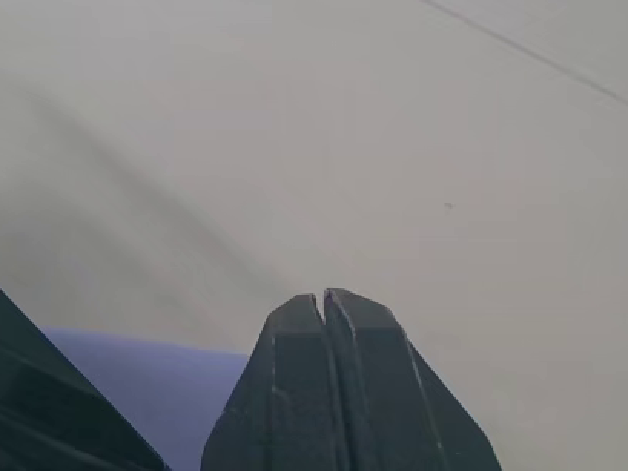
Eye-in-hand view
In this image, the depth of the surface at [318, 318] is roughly 8.3 cm.
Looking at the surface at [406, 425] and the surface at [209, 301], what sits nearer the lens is the surface at [406, 425].
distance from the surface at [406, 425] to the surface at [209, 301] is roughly 8.3 cm
